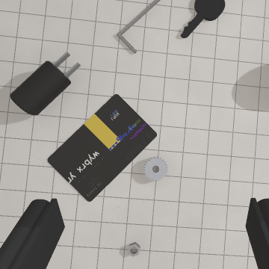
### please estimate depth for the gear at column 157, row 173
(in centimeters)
It's 22.8 centimeters away.

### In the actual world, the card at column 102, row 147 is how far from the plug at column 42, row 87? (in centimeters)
Estimated: 6.9 centimeters.

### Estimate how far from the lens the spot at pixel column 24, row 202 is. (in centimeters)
24.5 centimeters from the camera.

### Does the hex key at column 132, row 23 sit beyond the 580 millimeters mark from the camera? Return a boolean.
false

